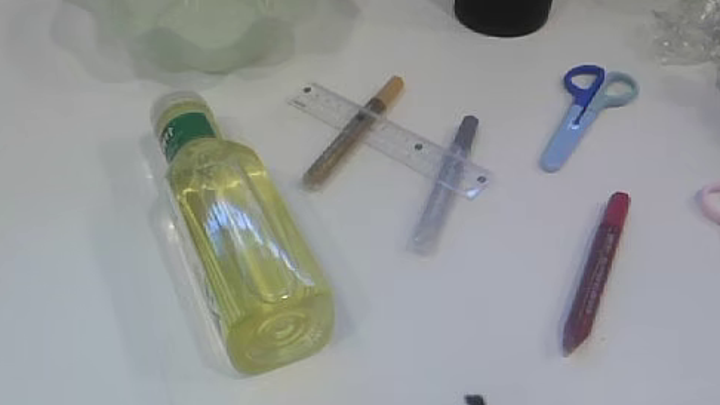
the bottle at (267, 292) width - 0.056m
